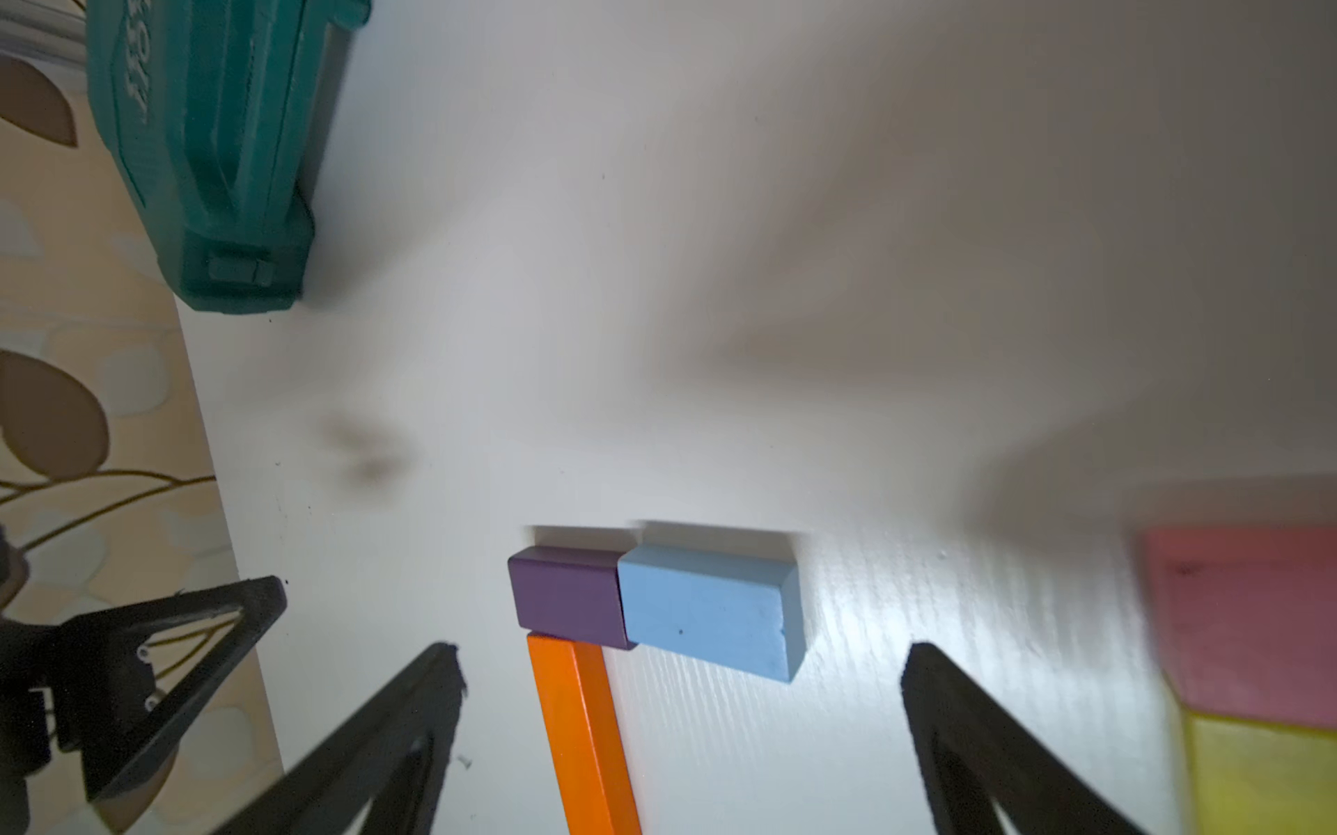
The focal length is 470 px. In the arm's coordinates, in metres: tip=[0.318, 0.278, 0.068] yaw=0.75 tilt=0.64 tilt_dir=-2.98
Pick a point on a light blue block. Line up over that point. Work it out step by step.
Light blue block: at (706, 614)
Spot straight below the gripper: (763, 582)
Gap right in the image ≈ -0.019 m
Gap up in the image ≈ -0.014 m
Image right, in the arm's axes = (cos(yaw), sin(yaw)) = (cos(0.75), sin(0.75)) = (0.732, 0.682)
Image up, in the arm's axes = (-sin(yaw), cos(yaw)) = (-0.682, 0.732)
Move = gap right × image right + gap up × image up = -0.019 × (0.732, 0.682) + (-0.014) × (-0.682, 0.732) = (-0.004, -0.023) m
New position = tip + move = (0.318, 0.278) + (-0.004, -0.023) = (0.314, 0.255) m
Distance to move = √((-0.004)² + (-0.023)²) = 0.023 m
Lined up before moving (within 0.02 m)? 0.023 ≥ 0.02, so no
